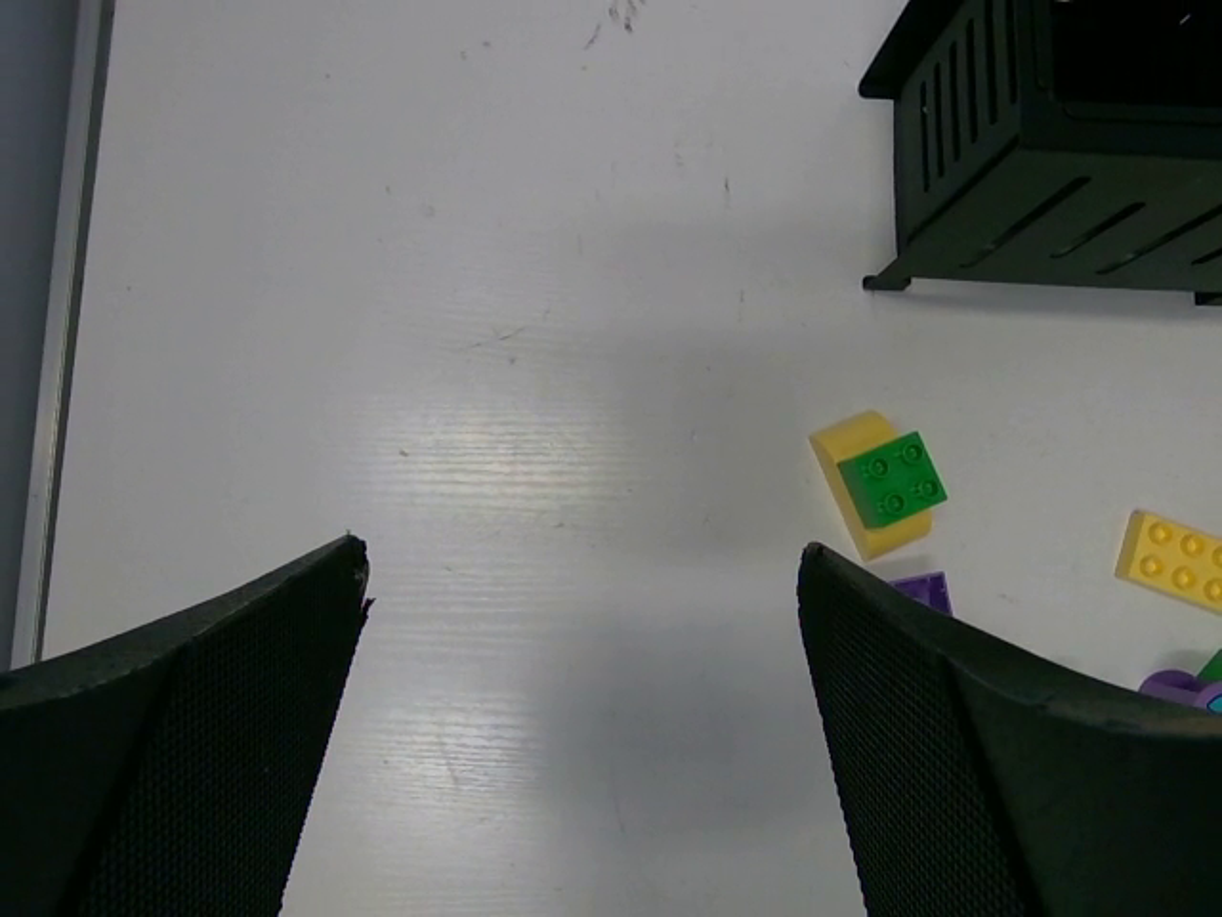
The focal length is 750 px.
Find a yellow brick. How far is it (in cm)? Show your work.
Pixel: (1169, 558)
Opposite edges: (1166, 592), (1189, 528)
Size in the image = sqrt((1189 - 1166)^2 + (592 - 528)^2) = 68 px
Physical size ≈ 3.2 cm
Distance from the camera = focal length * physical size / size in the image = 750 * 3.2 / 68 = 35.3 cm
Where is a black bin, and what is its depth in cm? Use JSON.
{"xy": [1058, 123], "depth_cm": 23.3}
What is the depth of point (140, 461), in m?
0.335
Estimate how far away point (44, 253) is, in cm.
35.5
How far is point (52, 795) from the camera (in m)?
0.067
